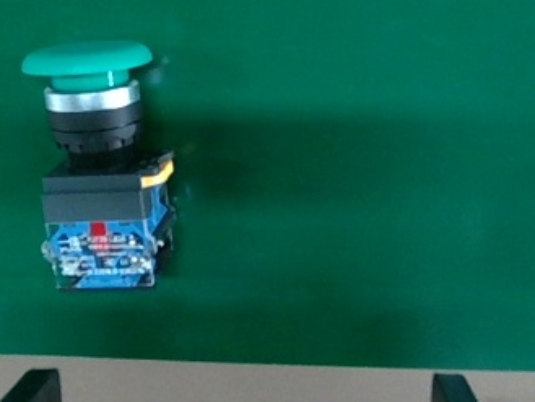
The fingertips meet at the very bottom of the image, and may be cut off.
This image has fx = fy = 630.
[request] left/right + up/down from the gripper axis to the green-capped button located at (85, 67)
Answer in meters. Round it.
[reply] The gripper should go 0.05 m to the left and 0.08 m up.
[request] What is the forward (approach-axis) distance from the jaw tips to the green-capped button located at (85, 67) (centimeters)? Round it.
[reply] Estimated 4 cm.
